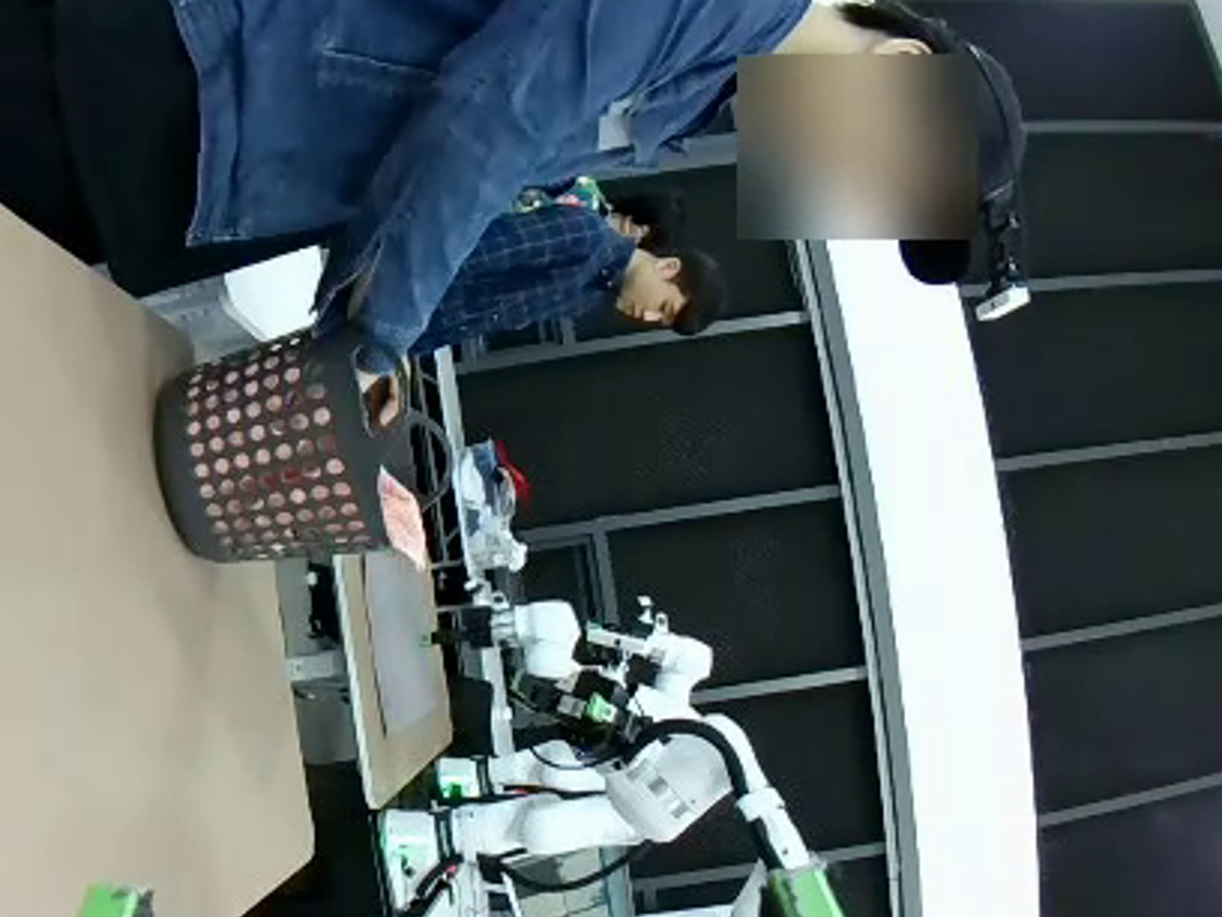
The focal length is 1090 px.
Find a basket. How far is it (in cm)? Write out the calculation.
Pixel: (271, 462)
Endpoints: (281, 340), (281, 555)
Size in the image = 555 - 340 = 215 px
Physical size ≈ 20.3 cm
Depth = focal length * physical size / size in the image = 1090 * 20.3 / 215 = 102.9 cm
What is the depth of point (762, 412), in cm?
462.9
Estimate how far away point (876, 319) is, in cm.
411.8
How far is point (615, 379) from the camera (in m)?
4.810
